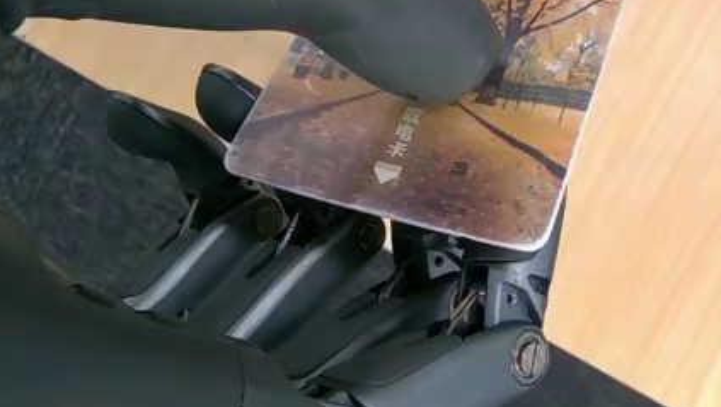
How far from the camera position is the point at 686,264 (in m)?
0.265

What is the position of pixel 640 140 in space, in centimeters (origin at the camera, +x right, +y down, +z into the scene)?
(10.4, -2.3, 26.1)

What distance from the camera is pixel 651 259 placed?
264 millimetres

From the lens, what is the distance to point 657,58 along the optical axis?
0.260 m

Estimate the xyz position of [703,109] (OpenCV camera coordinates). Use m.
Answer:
(0.130, -0.035, 0.261)

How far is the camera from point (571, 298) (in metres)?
0.263

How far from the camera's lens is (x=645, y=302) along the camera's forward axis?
0.870 feet

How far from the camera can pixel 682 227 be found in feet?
0.866

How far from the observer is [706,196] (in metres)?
0.264

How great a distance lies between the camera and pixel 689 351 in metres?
0.268

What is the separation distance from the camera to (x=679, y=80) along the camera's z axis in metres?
0.260

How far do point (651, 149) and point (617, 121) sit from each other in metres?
0.017

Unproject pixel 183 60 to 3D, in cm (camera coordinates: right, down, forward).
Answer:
(-5.8, -4.9, 25.8)
